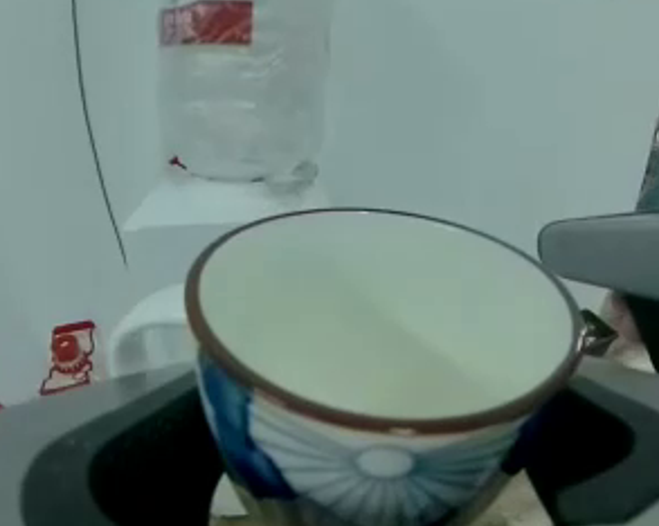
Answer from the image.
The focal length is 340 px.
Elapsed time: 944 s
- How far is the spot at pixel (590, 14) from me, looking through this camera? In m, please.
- about 0.611 m
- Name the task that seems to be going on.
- Grasping or moving a cup
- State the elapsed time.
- 944 s
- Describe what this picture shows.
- A white-lined cup with a brown rim and a blue-and-white floral pattern sits between grey and black gripper parts, with a white mug and a clear plastic package on a pale surface behind it.
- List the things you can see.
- A patterned cup, a white mug, a clear plastic package with a red label, a small red design, a thin dark line and gripper parts.
